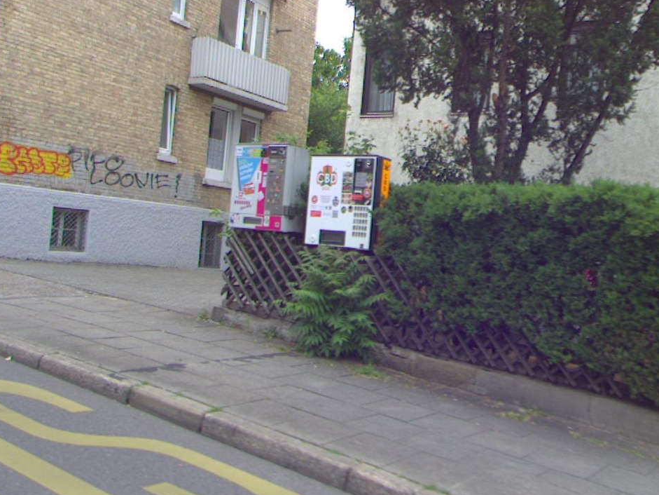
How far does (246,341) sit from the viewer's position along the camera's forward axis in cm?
824

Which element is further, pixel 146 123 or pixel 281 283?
pixel 146 123

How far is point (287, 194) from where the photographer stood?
8.57m

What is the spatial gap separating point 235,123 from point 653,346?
15.4 meters

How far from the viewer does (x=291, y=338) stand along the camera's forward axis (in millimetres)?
8348

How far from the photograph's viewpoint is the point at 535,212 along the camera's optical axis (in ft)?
20.1

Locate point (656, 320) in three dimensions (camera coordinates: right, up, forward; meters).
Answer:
(2.75, -0.60, 5.48)

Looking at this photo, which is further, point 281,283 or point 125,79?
point 125,79

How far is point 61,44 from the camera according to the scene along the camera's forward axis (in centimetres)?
1535

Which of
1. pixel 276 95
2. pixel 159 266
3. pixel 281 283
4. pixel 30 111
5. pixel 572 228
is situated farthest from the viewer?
pixel 276 95

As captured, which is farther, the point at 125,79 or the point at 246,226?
the point at 125,79

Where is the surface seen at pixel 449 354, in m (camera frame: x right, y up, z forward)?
(1.24, -1.06, 7.04)

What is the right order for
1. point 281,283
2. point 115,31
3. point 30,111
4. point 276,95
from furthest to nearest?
point 276,95 > point 115,31 > point 30,111 > point 281,283

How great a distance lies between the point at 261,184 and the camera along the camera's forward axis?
28.8 ft

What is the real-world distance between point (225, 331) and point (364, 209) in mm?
2362

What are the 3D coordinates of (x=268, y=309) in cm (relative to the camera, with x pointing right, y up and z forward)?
(-70, -73, 865)

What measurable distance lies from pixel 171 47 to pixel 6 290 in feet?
28.7

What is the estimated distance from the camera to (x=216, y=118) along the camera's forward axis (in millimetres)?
21405

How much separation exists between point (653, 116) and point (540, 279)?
6.35 m

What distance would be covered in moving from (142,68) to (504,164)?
35.9ft

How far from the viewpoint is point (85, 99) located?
15.8 meters

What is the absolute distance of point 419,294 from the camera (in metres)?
7.20

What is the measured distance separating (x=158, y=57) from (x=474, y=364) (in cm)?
1297
